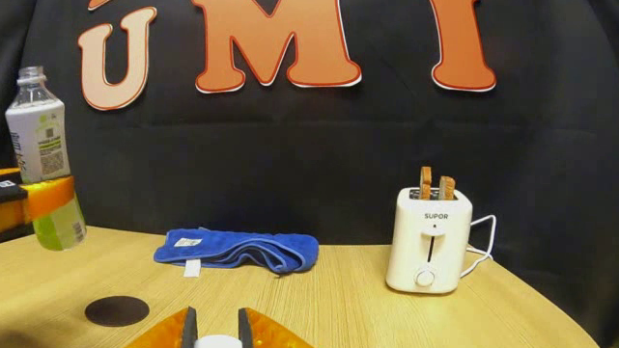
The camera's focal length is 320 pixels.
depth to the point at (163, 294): 15.4 inches
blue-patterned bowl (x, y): Blue-patterned bowl not visible
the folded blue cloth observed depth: 20.7 inches
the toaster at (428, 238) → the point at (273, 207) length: 13.4 inches
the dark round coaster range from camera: 12.6 inches
